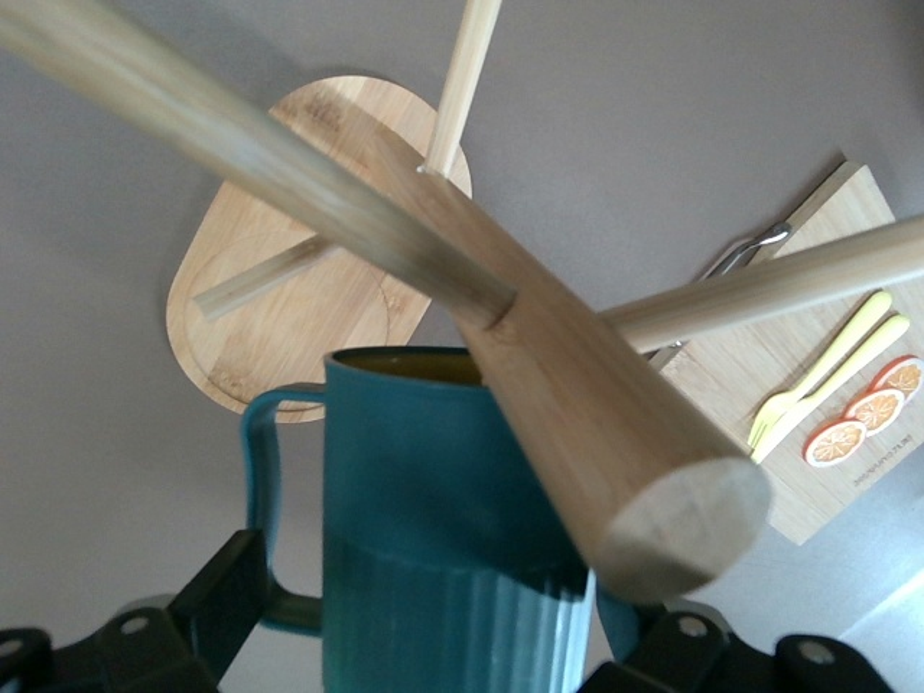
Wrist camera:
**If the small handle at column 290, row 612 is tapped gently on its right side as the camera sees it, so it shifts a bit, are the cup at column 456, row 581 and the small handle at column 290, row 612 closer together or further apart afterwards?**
further apart

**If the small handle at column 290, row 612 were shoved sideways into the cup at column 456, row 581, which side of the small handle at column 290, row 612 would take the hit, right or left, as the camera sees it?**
right

